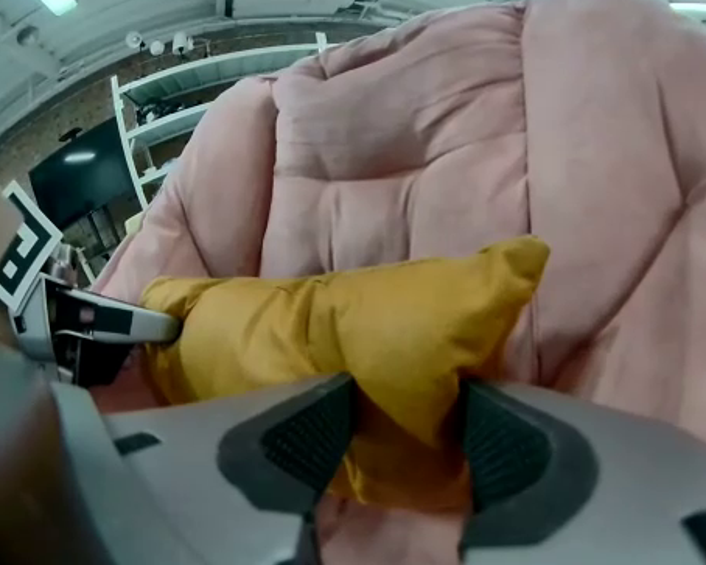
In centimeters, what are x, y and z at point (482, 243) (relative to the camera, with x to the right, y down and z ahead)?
(10.5, -3.1, 17.0)

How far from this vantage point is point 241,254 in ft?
1.075

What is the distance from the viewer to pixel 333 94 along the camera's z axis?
234 millimetres

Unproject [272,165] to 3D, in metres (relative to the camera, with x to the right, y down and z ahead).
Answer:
(-0.130, -0.175, 0.342)

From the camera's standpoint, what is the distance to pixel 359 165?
26.0 centimetres

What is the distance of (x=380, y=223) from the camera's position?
240 millimetres

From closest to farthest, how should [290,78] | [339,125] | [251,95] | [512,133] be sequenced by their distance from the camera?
[512,133] → [339,125] → [290,78] → [251,95]

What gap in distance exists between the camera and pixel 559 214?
11.2cm

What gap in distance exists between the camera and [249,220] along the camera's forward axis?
1.073 feet

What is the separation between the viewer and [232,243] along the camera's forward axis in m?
0.321

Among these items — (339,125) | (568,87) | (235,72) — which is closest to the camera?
(568,87)

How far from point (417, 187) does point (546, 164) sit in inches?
4.93

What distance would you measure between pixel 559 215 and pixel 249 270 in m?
0.362

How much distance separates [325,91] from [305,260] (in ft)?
0.699

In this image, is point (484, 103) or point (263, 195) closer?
point (484, 103)

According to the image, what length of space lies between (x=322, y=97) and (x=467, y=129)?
0.185 m

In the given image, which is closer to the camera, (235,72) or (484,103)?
(484,103)

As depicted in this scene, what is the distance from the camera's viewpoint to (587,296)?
0.097 meters

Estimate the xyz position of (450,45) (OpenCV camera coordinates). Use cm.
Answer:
(8.3, -23.6, 15.2)

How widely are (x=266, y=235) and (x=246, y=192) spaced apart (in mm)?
70

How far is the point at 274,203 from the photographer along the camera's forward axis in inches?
12.83

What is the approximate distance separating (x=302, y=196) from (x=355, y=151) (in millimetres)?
93

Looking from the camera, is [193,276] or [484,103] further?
[193,276]
